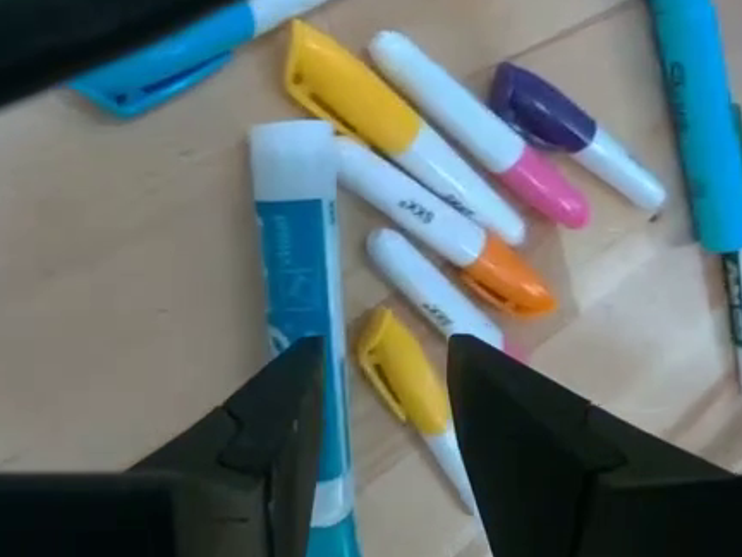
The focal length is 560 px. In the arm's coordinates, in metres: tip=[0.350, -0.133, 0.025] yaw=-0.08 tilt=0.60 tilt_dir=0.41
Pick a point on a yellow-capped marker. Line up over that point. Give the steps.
Yellow-capped marker: at (402, 370)
Spot straight below the gripper: (309, 333)
Gap right in the image ≈ 0.024 m
Gap up in the image ≈ -0.011 m
Image right, in the arm's axes = (cos(yaw), sin(yaw)) = (cos(-0.08), sin(-0.08)) = (0.997, -0.080)
Image up, in the arm's axes = (-sin(yaw), cos(yaw)) = (0.080, 0.997)
Move = gap right × image right + gap up × image up = 0.024 × (0.997, -0.080) + (-0.011) × (0.080, 0.997) = (0.023, -0.013) m
Target = tip + move = (0.350, -0.133) + (0.023, -0.013) = (0.373, -0.146) m
Length of the move = √(0.023² + (-0.013)²) = 0.026 m
Lined up before the move (within 0.02 m)? 0.026 ≥ 0.02, so no
